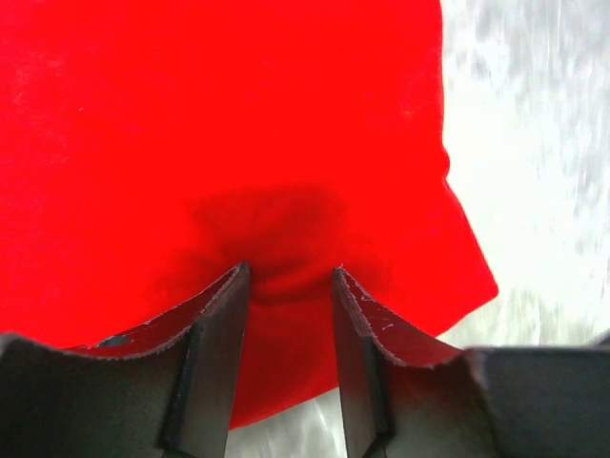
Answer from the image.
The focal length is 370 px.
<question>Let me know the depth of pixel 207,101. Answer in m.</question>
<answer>0.140</answer>
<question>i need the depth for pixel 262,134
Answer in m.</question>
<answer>0.148</answer>
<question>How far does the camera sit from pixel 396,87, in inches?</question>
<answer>6.6</answer>
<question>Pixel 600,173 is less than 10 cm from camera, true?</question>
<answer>No.</answer>
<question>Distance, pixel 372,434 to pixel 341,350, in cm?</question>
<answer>3.9</answer>
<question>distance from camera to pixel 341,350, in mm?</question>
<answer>104</answer>
